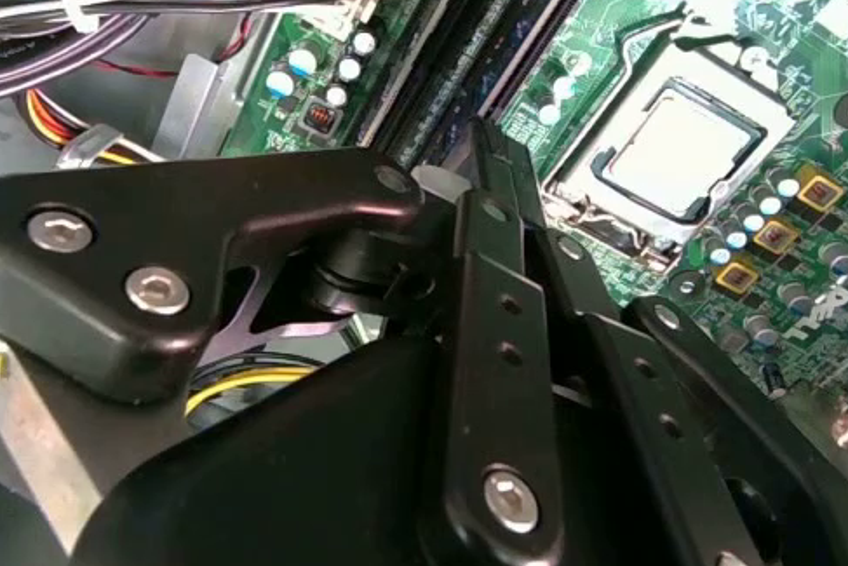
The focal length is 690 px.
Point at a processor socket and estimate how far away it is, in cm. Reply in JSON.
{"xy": [688, 128], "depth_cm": 19.7}
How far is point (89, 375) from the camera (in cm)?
7.0
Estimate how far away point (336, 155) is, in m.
0.116
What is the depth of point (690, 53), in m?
0.187
